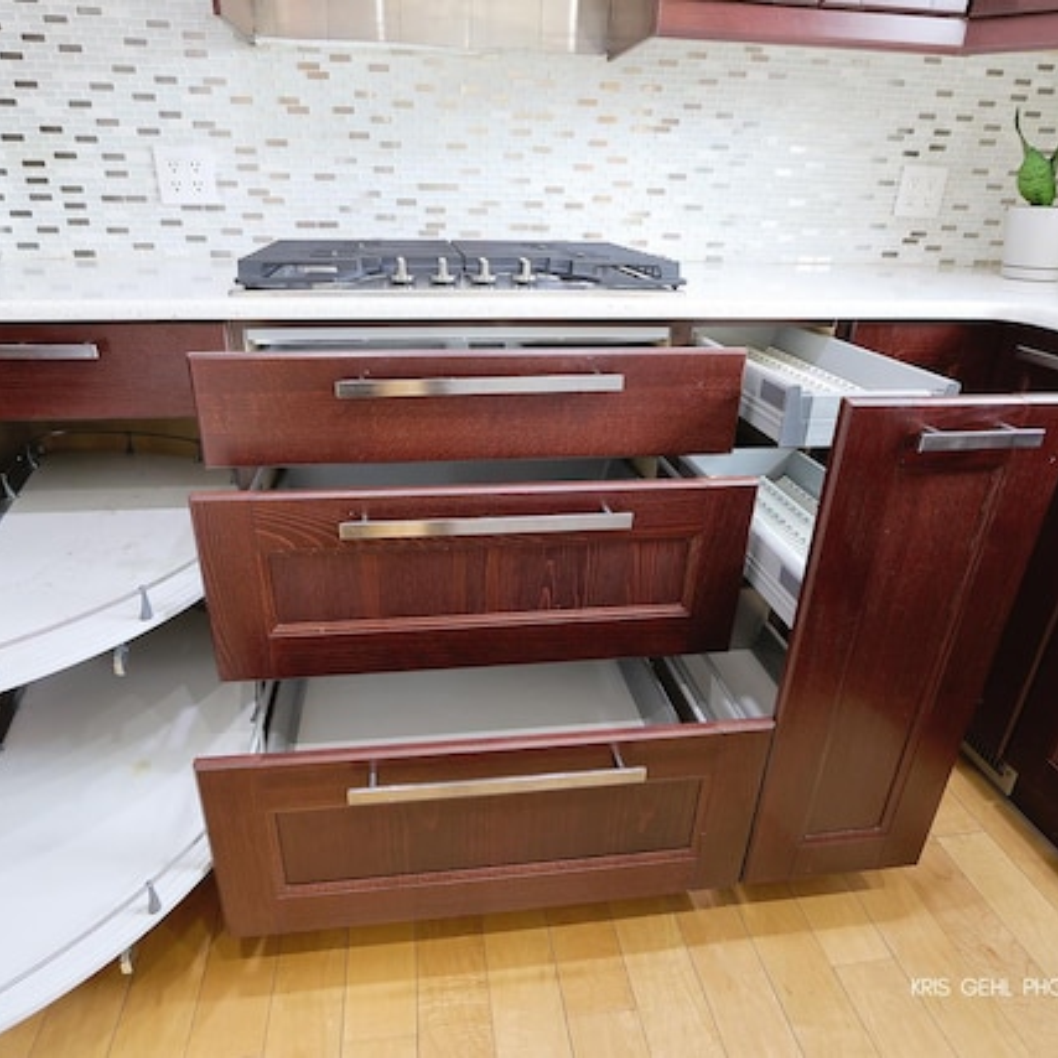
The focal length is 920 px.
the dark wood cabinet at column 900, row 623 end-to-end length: 2.2 ft.
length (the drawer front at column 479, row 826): 2.5 ft.
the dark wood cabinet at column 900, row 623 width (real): 0.9 ft.
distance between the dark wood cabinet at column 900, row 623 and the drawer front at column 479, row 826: 2.1 ft.
